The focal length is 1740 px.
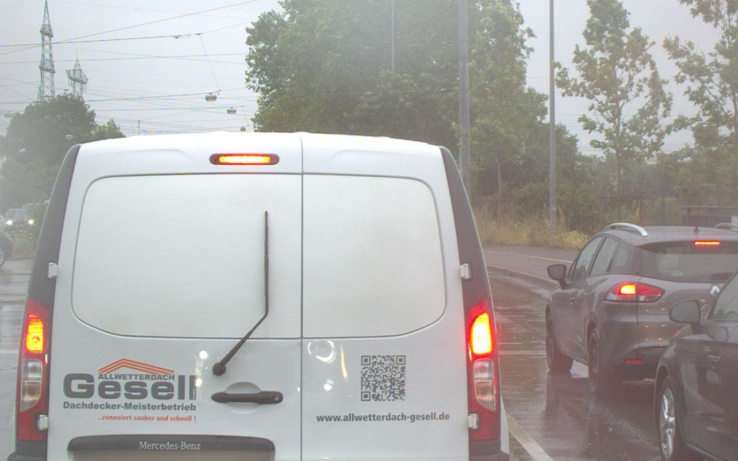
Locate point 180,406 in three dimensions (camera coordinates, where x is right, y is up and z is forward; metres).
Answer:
(-0.62, -0.57, 5.73)

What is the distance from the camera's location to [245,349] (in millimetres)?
5756

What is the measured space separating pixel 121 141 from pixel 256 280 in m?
0.65

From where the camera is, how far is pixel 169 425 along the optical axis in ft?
18.8

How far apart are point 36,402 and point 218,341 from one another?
64 cm

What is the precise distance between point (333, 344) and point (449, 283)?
0.44 m

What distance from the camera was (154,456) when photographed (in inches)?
227

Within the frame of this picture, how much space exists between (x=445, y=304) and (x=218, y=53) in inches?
44.1

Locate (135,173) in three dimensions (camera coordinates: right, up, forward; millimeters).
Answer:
(-782, 191, 5841)

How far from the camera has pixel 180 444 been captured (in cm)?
573

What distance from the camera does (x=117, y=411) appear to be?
5779mm

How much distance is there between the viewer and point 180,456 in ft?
18.9

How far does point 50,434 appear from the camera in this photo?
5752 mm

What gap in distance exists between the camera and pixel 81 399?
18.9 feet

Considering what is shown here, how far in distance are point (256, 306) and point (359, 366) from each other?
0.39 m

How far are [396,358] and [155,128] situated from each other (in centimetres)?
110

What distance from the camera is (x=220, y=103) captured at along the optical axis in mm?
5776

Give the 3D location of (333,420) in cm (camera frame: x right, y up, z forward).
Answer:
(-12, -62, 575)
